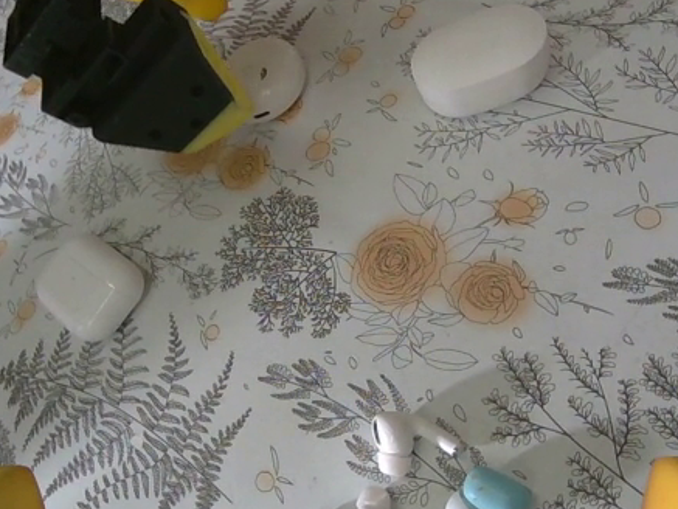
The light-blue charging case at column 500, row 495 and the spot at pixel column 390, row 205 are 131 millimeters apart.
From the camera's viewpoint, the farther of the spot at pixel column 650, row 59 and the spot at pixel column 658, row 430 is the spot at pixel column 650, row 59.
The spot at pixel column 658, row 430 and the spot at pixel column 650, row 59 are 155 millimeters apart.
